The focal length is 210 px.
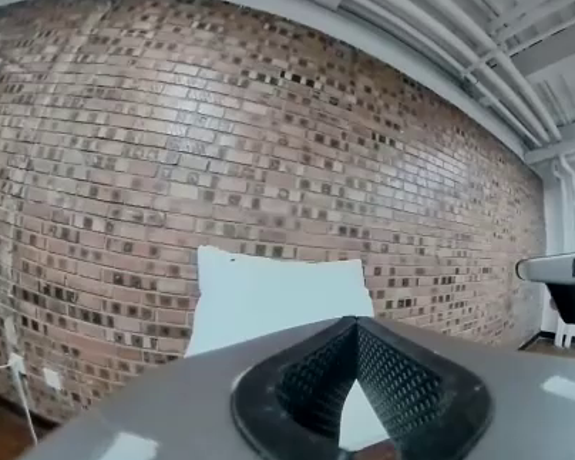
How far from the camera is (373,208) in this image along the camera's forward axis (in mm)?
1002

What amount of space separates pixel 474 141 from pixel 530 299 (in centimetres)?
205.9

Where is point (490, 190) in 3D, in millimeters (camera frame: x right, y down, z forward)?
(1670, -324, 1254)

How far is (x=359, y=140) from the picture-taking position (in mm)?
996

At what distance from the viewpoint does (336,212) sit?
3.154 ft

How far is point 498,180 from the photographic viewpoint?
1.301 metres

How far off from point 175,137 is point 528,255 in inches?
126.49

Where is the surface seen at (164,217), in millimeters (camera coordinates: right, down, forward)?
(-476, -43, 822)

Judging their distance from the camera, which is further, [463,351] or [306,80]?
[306,80]

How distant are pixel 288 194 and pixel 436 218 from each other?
0.915 metres

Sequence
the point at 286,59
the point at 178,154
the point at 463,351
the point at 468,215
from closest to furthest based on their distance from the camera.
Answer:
the point at 463,351
the point at 178,154
the point at 286,59
the point at 468,215

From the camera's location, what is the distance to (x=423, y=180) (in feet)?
3.544

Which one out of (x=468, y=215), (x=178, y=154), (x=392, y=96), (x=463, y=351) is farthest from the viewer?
(x=468, y=215)

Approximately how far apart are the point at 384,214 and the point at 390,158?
320mm

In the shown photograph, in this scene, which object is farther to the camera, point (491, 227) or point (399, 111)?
point (491, 227)

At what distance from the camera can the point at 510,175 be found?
4.468ft

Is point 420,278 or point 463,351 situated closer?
point 463,351

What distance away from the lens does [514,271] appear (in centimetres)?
132.5

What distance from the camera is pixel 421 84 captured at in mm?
1116

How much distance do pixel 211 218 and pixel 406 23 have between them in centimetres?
152.2

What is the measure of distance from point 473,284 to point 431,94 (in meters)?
1.468

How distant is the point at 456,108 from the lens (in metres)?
1.196

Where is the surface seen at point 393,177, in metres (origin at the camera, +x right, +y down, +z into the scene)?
(0.561, -0.287, 1.033)
